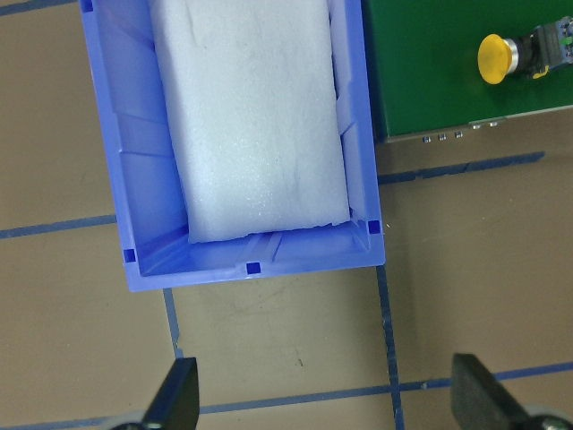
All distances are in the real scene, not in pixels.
the spot at pixel column 462, row 86 ↔ the spot at pixel column 214, row 138 distance: 235 millimeters
the spot at pixel column 224, row 389 ↔ the spot at pixel column 38, row 179 distance: 316 millimeters
the spot at pixel column 229, row 103 ↔ the spot at pixel column 427, row 360 distance: 353 millimeters
